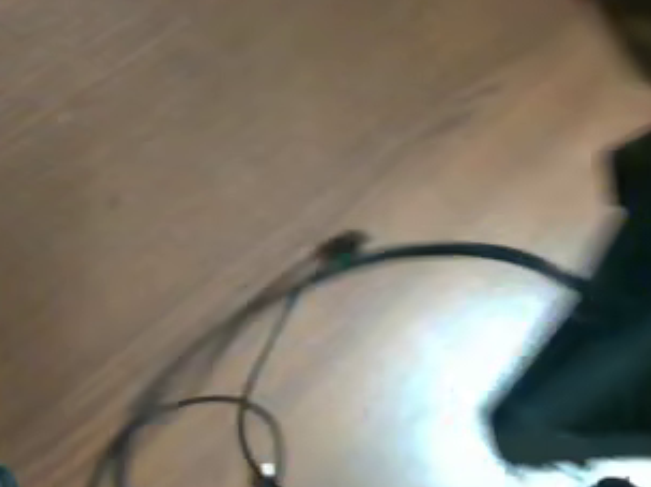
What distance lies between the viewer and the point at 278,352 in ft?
1.44

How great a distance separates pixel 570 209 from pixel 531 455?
0.43 meters

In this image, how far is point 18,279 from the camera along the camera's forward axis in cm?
39.8

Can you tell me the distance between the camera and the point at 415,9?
0.56 metres

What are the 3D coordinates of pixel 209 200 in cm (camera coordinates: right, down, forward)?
(-7.5, -2.8, 45.1)

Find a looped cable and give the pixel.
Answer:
(252, 466)

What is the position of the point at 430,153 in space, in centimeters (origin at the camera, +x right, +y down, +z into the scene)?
(7.8, -6.7, 52.2)

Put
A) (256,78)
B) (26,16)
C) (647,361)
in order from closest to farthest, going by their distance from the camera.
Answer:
(647,361) → (26,16) → (256,78)

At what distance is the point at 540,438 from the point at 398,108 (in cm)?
39.6

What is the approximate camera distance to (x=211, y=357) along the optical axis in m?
0.42

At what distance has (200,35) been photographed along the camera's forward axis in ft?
1.58

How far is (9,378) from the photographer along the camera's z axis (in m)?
0.38

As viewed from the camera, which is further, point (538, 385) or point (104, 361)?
point (104, 361)

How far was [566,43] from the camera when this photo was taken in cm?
60.3

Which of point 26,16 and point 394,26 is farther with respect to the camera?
point 394,26

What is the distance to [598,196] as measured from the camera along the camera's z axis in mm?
569

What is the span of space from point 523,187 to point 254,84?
0.22 metres

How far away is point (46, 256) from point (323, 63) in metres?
0.24
